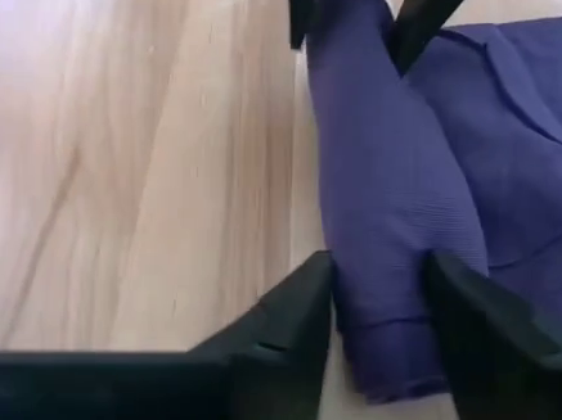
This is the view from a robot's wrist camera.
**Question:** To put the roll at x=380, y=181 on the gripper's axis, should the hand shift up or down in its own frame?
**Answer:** up

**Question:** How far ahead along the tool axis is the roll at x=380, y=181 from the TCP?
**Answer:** about 0.005 meters

